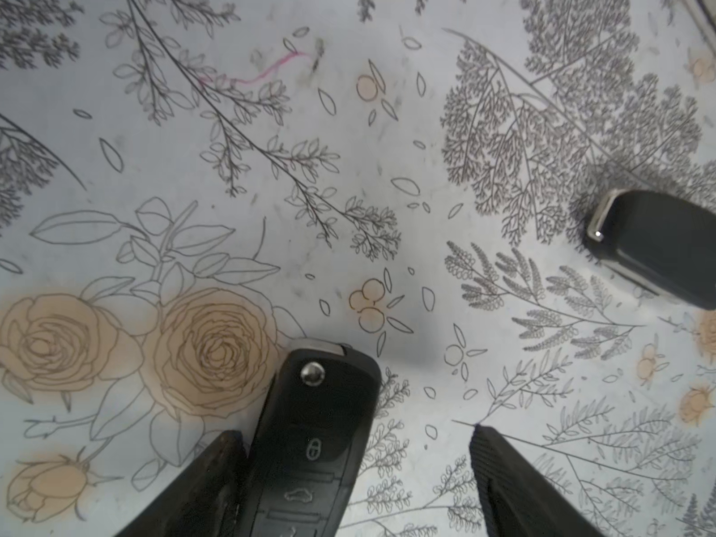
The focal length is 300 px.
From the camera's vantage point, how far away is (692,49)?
0.136 meters

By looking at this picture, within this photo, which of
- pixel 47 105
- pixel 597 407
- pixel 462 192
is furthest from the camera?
pixel 597 407

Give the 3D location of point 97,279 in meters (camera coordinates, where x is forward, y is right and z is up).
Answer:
(0.083, -0.073, -0.003)

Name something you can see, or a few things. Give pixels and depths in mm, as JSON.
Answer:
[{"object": "table", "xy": [383, 140], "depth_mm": 102}, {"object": "key", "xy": [317, 432], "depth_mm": 86}]

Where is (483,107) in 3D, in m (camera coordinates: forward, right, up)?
(0.111, 0.046, 0.055)

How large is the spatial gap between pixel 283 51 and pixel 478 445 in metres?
0.125

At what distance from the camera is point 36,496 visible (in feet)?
0.274

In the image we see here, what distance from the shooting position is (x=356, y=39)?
0.096 m

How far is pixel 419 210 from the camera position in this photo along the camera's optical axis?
0.354ft

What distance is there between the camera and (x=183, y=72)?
0.084 m

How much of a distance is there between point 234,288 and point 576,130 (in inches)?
5.58

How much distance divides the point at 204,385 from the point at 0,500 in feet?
0.193

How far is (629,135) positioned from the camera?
13.1 cm

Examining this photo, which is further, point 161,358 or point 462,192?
point 462,192

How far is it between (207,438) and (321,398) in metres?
0.041

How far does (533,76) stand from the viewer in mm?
115

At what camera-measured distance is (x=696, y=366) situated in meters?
0.158

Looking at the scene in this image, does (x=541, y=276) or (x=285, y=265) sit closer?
(x=285, y=265)
